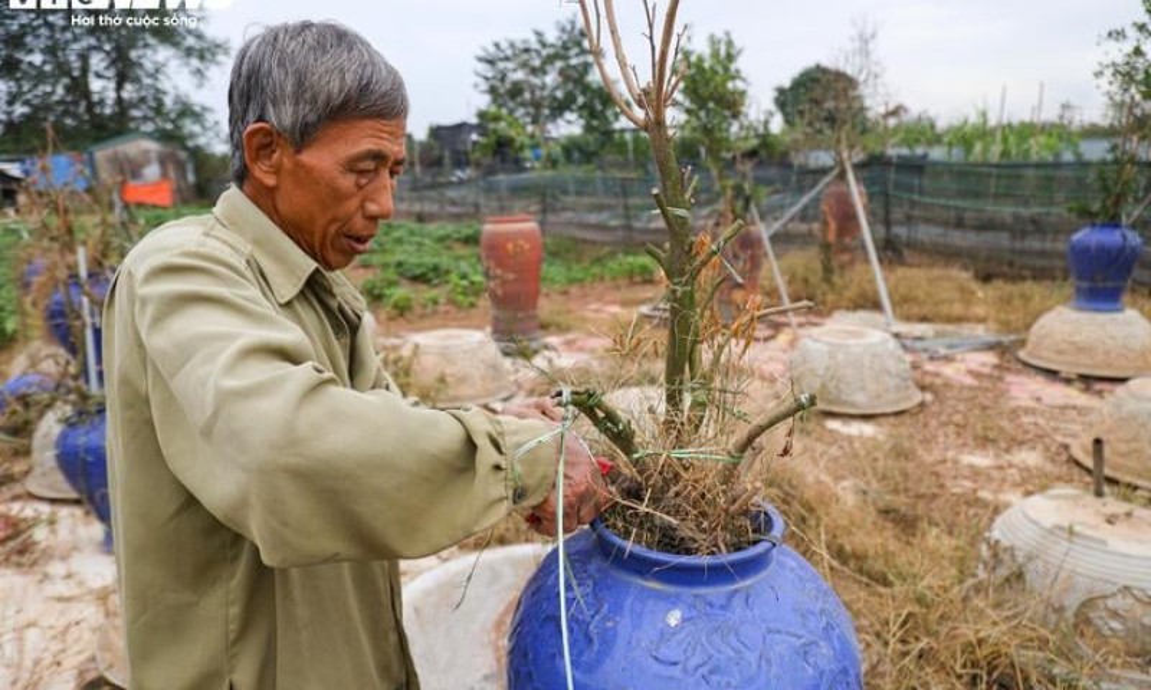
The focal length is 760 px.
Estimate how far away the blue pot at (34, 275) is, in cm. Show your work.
Edges: (43, 259), (21, 287)
Actual size ≈ 24.8 cm
Size in the image = √((43 − 21)² + (287 − 259)²) = 36 px
Distance = focal length × actual size ÷ size in the image = 760 × 24.8 ÷ 36 = 523.6 cm
